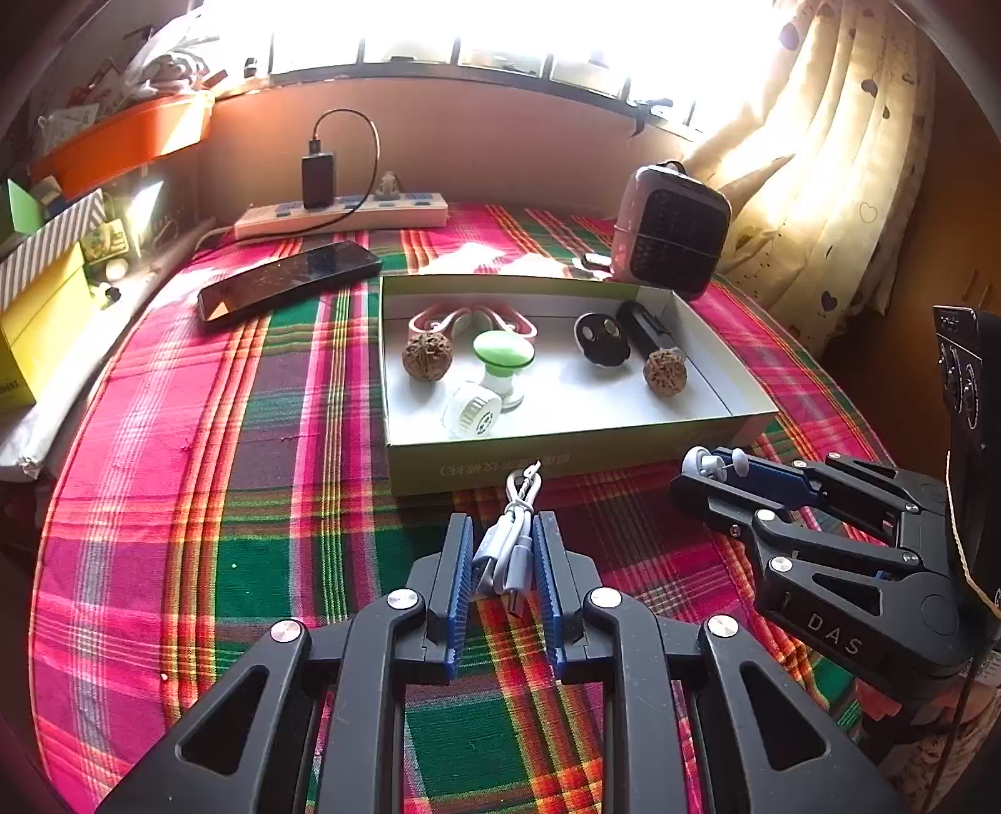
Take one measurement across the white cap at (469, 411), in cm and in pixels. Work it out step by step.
Physical span ≈ 2.5 cm
Endpoints: (447, 399), (492, 425)
Apparent span = sqrt((492 - 447)^2 + (425 - 399)^2) = 52 px
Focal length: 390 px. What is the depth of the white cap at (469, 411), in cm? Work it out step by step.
Distance = focal length * physical span / apparent span = 390 * 2.5 / 52 = 18.8 cm
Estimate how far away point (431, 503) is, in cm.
16.9
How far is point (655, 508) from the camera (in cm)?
18.6
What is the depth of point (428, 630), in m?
0.072
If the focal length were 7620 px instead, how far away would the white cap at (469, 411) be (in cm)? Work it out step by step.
Distance = focal length * physical span / apparent span = 7620 * 2.5 / 52 = 366.3 cm
